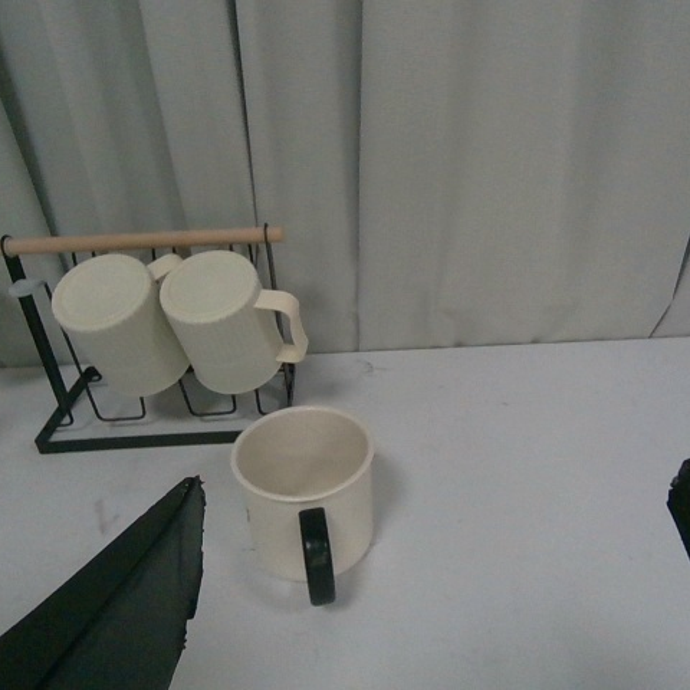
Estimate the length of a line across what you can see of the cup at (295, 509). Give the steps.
Real size ~ 8.2 cm
Edges: (248, 523), (371, 487)
Apparent size = sqrt((371 - 248)**2 + (523 - 487)**2) = 128 px
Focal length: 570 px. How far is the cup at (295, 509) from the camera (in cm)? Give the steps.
Depth = focal length * real size / apparent size = 570 * 8.2 / 128 = 36.5 cm
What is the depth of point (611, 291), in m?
0.612
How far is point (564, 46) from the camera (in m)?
0.474
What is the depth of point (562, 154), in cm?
52.3
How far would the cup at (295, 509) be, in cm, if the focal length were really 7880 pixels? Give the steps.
Depth = focal length * real size / apparent size = 7880 * 8.2 / 128 = 504.8 cm
